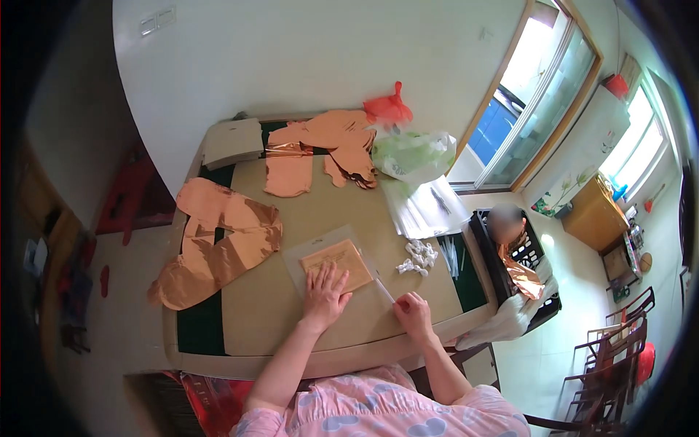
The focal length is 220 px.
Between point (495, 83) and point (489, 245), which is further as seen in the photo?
point (495, 83)

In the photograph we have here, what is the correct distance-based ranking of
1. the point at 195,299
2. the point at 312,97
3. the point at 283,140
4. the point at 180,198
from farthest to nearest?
1. the point at 312,97
2. the point at 283,140
3. the point at 180,198
4. the point at 195,299

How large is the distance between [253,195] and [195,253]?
236 millimetres

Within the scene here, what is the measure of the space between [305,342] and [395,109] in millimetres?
959

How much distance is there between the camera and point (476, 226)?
67.2 centimetres

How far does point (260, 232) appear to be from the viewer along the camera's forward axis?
535 mm

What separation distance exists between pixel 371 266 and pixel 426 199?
0.30 m

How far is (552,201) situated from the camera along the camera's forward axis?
1914 mm

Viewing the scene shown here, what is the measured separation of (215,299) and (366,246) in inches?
15.97

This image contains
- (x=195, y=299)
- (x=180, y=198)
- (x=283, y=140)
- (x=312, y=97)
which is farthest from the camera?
(x=312, y=97)

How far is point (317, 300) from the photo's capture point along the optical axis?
0.44 meters

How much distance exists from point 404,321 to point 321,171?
500 millimetres

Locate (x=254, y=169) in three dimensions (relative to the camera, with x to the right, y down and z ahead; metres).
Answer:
(-0.327, -0.152, 0.665)

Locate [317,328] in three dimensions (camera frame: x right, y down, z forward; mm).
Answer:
(-76, 222, 404)

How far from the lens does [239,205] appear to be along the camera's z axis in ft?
1.88

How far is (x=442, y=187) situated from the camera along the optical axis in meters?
0.75

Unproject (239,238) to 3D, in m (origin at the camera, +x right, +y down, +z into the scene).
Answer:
(-0.297, 0.055, 0.519)

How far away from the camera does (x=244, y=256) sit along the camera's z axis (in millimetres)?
491

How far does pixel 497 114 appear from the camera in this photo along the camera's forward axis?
1.91m

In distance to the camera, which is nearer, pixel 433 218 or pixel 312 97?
pixel 433 218

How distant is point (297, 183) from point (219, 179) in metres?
0.35

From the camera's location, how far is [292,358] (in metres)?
0.37

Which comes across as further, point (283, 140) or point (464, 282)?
point (283, 140)
